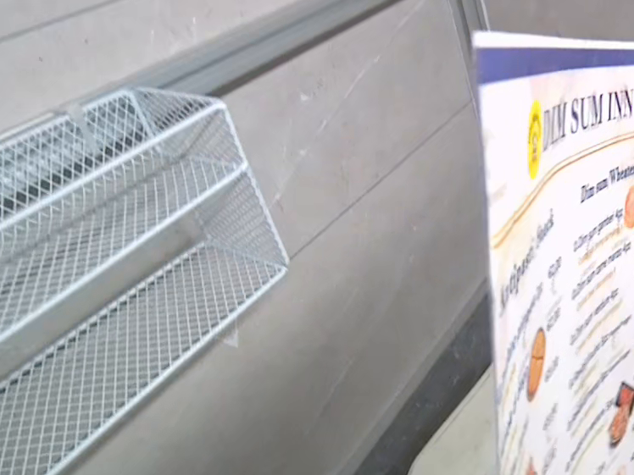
I want to know how far point (44, 437) is from the camera. Report lengths in millimetres. -> 405
How far off is point (489, 63) from whoever took this picture, in millimetres? -> 80
How far back from the lens is point (181, 401), in millimetres? -> 557
Find out if point (253, 406) is farther than 380 millimetres from the camera -> Yes.
Tell me how far into the scene point (375, 129) sits, measured from the camera. Report lengths in millimetres. -> 674
How far is point (323, 351) from me, looking through this camera, in millimetres? -> 652
I'd like the distance from the camera to point (370, 77). Report lengths in millimetres. -> 659
